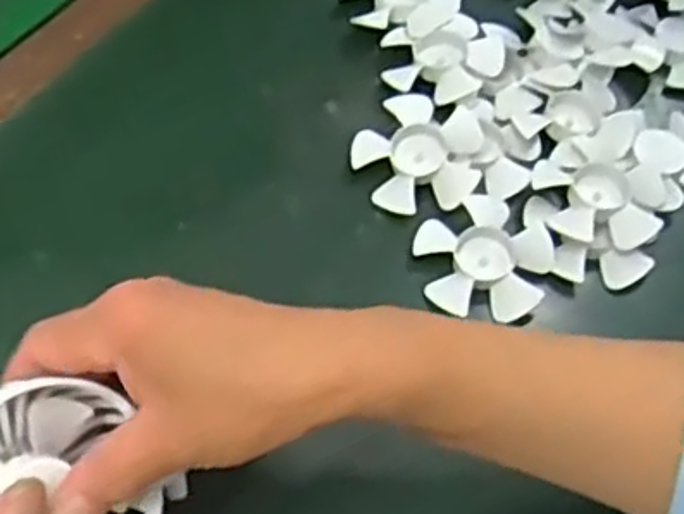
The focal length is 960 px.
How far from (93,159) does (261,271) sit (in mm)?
111

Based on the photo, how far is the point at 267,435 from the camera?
333 mm

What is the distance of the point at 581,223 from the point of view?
51.2cm

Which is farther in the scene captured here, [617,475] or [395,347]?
[617,475]

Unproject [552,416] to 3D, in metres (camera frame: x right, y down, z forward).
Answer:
(0.078, 0.059, 0.355)

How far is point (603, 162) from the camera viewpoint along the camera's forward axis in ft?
1.749

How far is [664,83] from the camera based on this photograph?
590 millimetres

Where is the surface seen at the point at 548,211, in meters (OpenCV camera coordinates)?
(0.114, -0.025, 0.533)

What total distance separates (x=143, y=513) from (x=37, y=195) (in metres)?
0.201

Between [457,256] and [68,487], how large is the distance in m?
0.244

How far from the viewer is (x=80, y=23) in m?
0.589

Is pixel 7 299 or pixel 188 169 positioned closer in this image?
pixel 7 299

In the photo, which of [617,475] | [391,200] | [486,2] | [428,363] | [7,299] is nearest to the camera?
[428,363]

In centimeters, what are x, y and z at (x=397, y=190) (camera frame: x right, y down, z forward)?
(3.0, -3.6, 52.8)

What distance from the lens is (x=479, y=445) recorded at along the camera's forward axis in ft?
1.195

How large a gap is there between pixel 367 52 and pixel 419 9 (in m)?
0.043

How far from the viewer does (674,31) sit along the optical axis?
1.984 ft

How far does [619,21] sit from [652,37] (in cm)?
2.2

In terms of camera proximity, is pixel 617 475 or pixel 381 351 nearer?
pixel 381 351

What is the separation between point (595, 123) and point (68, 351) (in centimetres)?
34.6

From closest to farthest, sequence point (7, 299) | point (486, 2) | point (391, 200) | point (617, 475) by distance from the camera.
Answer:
point (617, 475)
point (7, 299)
point (391, 200)
point (486, 2)

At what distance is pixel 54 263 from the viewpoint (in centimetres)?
48.8

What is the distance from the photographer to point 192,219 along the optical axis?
519mm
